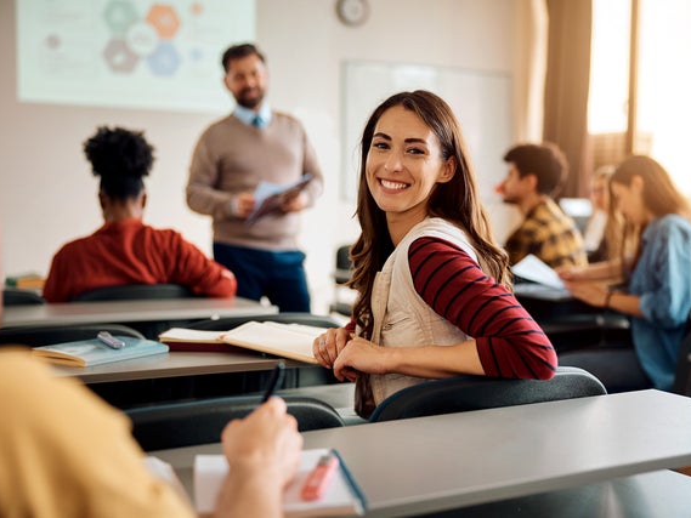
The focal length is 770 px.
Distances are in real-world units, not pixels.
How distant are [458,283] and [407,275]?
0.14 metres

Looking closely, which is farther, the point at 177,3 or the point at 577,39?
the point at 577,39

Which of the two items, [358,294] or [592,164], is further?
[592,164]

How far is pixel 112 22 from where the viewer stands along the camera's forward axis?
19.1ft

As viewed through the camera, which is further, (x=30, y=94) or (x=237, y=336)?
(x=30, y=94)

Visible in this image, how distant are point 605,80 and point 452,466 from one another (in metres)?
6.93

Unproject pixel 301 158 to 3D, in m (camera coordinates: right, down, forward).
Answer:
(-0.23, -0.53, 4.05)

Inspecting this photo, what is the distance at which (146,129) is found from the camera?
239 inches

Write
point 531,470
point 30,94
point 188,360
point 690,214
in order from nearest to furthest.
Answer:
point 531,470, point 188,360, point 690,214, point 30,94

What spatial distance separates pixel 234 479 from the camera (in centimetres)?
86

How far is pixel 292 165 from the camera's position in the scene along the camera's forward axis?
397 cm

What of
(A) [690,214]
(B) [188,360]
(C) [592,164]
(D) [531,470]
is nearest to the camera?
(D) [531,470]

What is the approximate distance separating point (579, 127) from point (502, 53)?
1.07m

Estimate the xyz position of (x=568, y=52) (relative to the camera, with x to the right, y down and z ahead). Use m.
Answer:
(2.13, -1.97, 7.36)

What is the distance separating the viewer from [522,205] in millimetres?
3966

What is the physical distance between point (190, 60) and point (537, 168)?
3259 millimetres

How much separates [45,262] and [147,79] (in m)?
1.61

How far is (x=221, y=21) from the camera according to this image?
612 cm

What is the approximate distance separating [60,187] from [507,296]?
5037 millimetres

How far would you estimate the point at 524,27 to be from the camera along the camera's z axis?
7585 mm

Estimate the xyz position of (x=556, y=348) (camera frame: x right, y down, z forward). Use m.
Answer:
(0.94, 0.40, 3.42)

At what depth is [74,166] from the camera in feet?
19.3

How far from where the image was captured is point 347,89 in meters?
6.81
